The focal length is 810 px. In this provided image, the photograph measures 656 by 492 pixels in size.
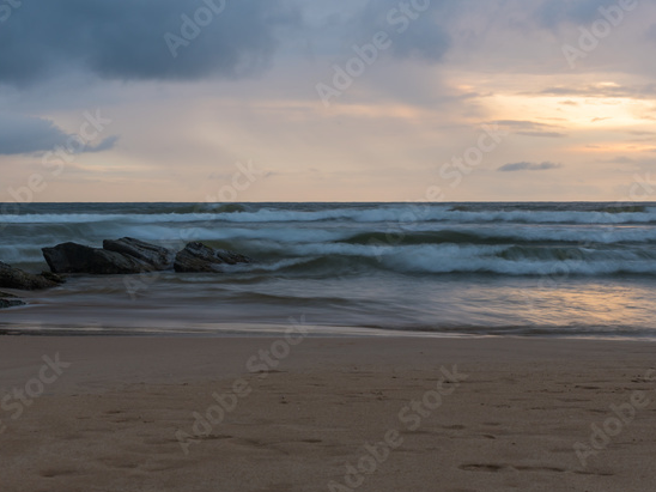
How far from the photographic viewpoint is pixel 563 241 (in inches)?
1114

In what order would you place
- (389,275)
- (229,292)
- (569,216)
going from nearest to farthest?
(229,292), (389,275), (569,216)

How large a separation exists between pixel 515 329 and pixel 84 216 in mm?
53829

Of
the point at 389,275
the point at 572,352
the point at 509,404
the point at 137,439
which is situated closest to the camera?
the point at 137,439

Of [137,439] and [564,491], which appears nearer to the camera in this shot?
[564,491]

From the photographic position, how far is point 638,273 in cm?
2025

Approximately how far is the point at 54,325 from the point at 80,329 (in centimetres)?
72

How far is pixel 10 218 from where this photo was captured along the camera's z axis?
5849cm

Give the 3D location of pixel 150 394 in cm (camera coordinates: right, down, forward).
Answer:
(-136, 113, 616)

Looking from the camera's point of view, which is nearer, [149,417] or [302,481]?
[302,481]

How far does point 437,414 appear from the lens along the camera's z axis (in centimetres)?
550

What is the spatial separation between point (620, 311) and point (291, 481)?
1057 cm

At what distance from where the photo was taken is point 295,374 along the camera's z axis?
717 centimetres

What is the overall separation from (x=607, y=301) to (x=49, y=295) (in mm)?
10616

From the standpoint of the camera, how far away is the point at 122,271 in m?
20.2

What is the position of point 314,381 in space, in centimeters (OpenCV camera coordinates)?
(-12, 113, 679)

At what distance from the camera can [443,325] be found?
11.6 metres

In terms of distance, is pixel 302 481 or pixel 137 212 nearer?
pixel 302 481

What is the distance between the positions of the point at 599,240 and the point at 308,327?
21.5 metres

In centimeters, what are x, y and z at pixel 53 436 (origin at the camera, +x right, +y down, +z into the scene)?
(-165, 114, 483)

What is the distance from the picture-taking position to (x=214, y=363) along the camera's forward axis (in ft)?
25.2

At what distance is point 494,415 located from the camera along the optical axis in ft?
17.9

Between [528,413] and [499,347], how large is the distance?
11.6 feet
